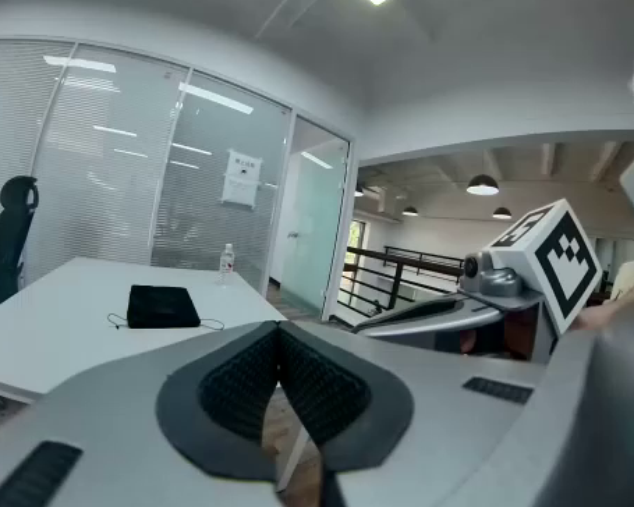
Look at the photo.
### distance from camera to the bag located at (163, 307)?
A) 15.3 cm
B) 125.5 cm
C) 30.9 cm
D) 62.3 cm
D) 62.3 cm

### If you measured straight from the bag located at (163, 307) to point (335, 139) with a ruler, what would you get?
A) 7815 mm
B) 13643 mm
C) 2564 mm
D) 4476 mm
C) 2564 mm

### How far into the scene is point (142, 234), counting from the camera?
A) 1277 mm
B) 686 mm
A) 1277 mm

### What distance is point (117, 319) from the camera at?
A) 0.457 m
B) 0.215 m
A) 0.457 m

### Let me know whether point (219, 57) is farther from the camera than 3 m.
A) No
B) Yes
A) No

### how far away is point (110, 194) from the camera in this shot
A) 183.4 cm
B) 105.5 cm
B) 105.5 cm

